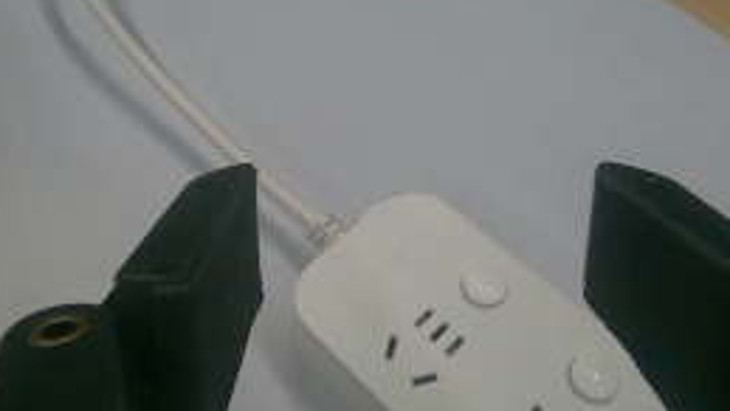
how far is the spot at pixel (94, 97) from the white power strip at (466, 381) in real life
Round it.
8 inches
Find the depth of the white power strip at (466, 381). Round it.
7 inches
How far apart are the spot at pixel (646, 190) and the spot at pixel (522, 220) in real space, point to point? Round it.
7 inches
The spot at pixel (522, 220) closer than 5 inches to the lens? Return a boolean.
false
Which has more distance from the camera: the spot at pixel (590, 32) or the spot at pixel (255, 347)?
the spot at pixel (590, 32)
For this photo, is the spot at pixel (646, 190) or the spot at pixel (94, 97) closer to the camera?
the spot at pixel (646, 190)
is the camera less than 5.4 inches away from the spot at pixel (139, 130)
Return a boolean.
false
